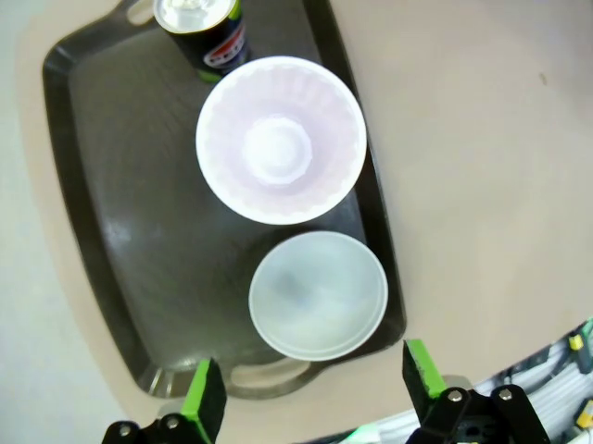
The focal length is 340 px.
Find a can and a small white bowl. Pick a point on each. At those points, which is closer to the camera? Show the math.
Can: at (207, 28), depth: about 15.8 cm
Small white bowl: at (318, 291), depth: about 31.6 cm
Comparison: 15.8 < 31.6
Closer: can
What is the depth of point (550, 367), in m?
0.526
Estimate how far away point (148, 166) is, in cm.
28.8
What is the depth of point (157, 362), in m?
0.326
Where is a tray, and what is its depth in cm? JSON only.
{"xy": [171, 259], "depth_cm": 30.6}
